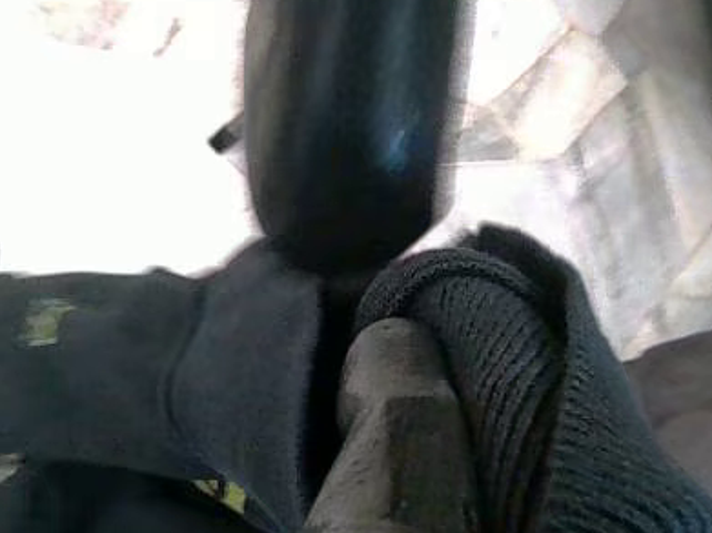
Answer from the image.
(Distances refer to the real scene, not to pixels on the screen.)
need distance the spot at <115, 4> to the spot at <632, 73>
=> 78.4 cm
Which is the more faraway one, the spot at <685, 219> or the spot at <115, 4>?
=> The spot at <685, 219>
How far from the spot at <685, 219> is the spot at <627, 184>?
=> 12.5 cm
